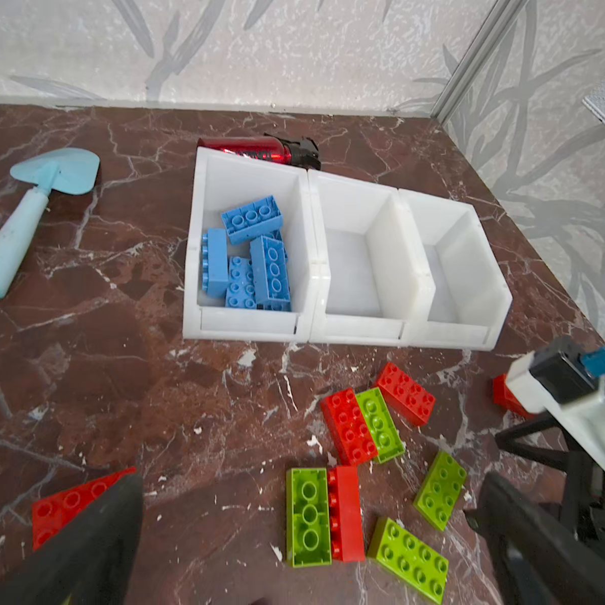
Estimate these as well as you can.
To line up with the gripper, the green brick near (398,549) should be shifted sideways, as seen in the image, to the left.
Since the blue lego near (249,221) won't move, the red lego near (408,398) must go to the left in the image to meet it.
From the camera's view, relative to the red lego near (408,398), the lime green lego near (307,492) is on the left.
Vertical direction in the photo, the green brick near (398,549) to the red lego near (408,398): up.
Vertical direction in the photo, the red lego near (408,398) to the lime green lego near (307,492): down.
